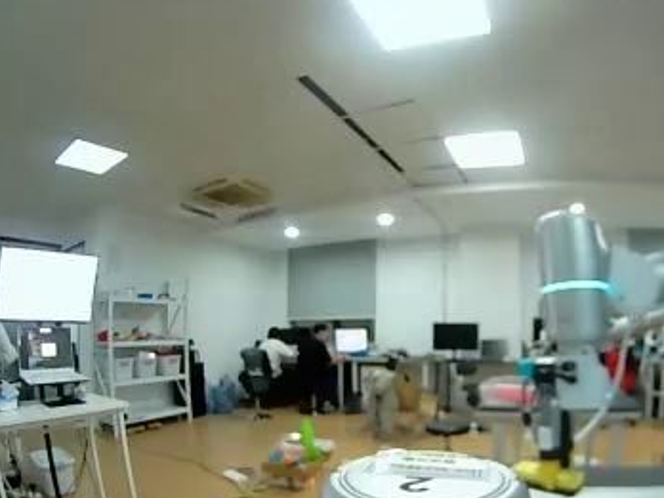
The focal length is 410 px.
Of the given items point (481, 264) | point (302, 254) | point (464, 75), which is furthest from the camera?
point (302, 254)

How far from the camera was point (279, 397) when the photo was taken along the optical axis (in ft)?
16.96

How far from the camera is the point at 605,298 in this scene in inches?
18.03

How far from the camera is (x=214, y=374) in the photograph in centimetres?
513.7

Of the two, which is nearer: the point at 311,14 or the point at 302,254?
the point at 311,14

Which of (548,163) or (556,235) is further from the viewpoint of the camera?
(548,163)

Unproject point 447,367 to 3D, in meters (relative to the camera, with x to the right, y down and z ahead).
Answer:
(1.343, 1.384, 4.459)

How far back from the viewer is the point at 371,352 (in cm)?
503.9

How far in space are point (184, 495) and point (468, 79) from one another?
10.651 ft

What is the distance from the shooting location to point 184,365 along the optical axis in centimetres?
473.5

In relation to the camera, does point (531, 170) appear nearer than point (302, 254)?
Yes

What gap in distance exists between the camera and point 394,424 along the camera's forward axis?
3563 millimetres

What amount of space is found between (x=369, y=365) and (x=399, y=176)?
2.47 m

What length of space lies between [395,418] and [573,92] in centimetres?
316.9

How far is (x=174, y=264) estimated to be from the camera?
16.445ft

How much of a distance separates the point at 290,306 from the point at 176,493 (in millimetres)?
3771

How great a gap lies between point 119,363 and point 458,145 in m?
3.98

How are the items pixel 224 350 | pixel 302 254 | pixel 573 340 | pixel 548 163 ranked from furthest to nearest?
pixel 302 254, pixel 224 350, pixel 548 163, pixel 573 340

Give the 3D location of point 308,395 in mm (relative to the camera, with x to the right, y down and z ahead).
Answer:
(-356, 1880, 5033)

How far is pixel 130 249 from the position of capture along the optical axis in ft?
15.00

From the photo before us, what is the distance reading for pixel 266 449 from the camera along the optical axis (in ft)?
10.91

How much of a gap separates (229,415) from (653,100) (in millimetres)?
5492

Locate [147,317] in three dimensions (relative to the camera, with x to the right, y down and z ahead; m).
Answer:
(-2.355, 0.723, 4.695)
